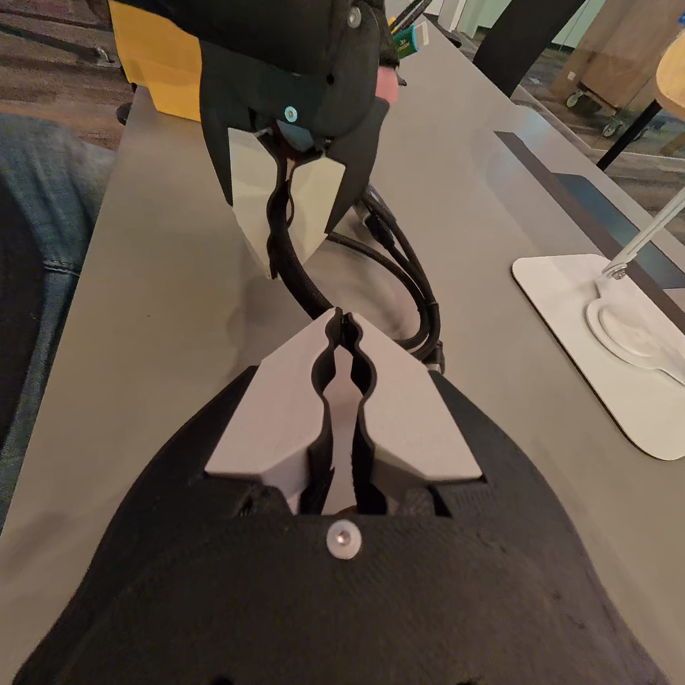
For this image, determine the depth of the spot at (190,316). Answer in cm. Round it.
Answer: About 22 cm
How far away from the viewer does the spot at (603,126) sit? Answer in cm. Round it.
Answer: About 287 cm
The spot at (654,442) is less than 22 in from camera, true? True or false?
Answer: True
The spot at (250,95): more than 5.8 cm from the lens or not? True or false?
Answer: True
